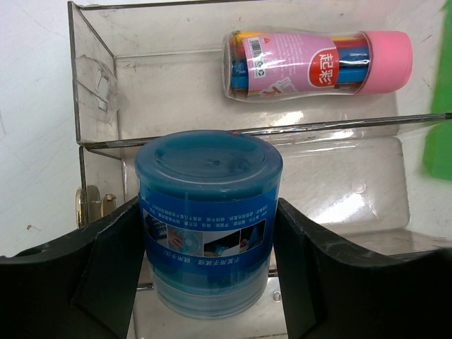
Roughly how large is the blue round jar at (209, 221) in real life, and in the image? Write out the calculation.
True size ≈ 8.7 cm
Edge pixels: (209, 131), (209, 318)
Apparent size = 318 − 131 = 187 px
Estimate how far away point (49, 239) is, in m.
0.21
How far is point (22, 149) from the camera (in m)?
0.21
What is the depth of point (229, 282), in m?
0.11
